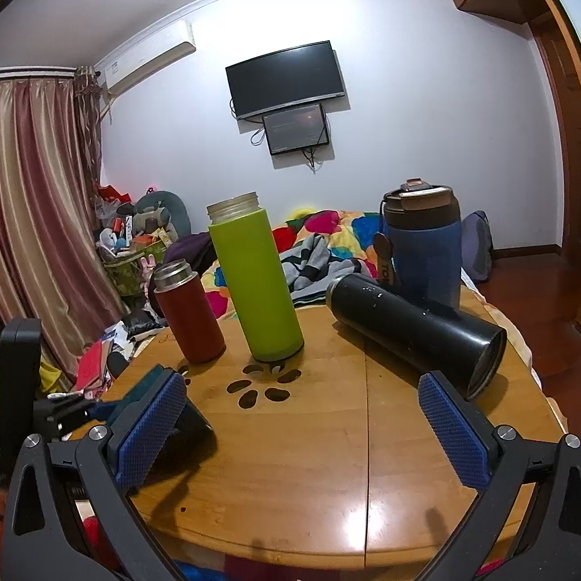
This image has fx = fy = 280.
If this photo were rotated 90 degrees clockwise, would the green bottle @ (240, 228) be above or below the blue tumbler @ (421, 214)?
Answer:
Above.
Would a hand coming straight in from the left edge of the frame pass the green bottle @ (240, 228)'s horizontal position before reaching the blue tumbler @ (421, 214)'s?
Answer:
Yes.
